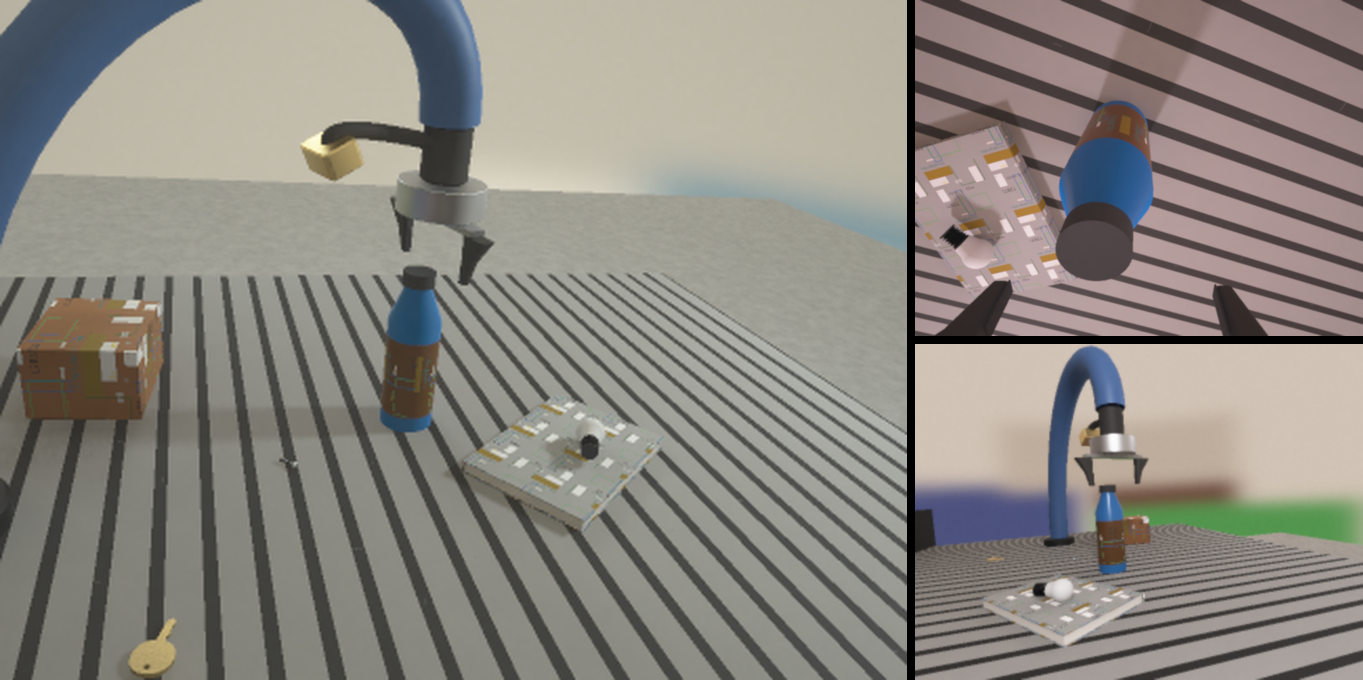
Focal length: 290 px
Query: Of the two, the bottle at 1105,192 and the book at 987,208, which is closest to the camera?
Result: The bottle
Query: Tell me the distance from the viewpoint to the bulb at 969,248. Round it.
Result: 0.27 meters
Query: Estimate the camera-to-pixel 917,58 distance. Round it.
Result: 0.23 meters
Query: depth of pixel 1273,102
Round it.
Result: 0.24 meters
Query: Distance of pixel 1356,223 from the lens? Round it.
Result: 0.30 meters
